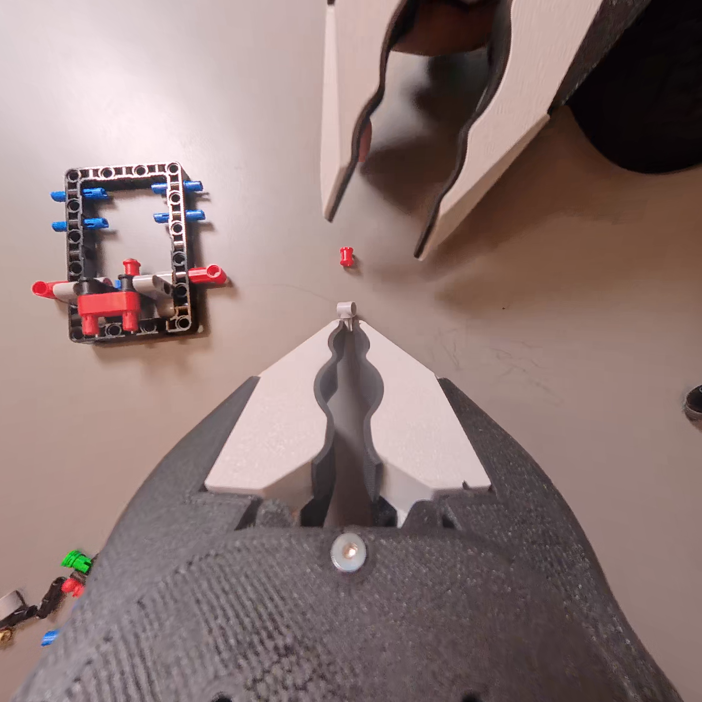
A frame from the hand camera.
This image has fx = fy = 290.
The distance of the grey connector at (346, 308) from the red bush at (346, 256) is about 1.1 inches.
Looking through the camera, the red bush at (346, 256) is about 6.0 inches away.
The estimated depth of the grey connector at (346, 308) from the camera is 5.8 inches.
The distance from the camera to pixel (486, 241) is 6.5 inches.
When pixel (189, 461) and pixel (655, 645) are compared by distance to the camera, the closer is pixel (189, 461).
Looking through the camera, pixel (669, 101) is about 6.1 inches away.
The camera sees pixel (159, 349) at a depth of 5.9 inches.
